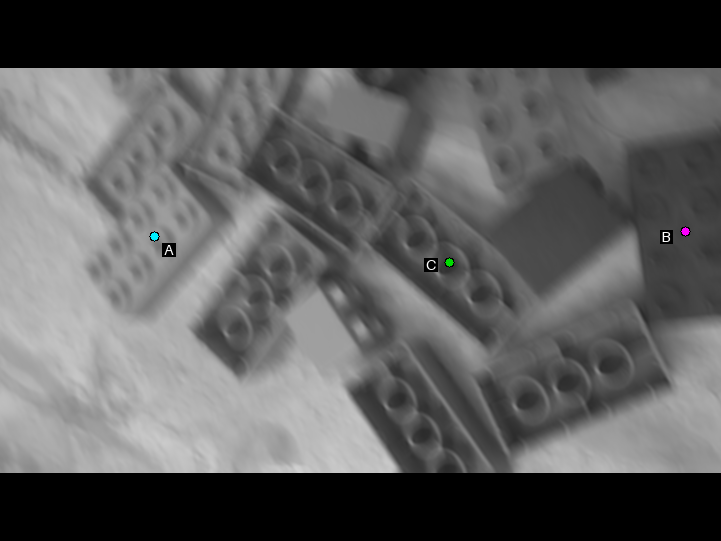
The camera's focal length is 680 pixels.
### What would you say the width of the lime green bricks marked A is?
1.4 inches or so.

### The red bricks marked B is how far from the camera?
I'd say 9.1 inches.

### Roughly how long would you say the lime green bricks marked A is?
It's 2.6 inches long.

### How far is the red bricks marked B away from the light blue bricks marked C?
Approximately 3.3 inches.

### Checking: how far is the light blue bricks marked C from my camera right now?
10.2 inches, roughly.

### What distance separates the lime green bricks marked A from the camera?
Approximately 11.5 inches.

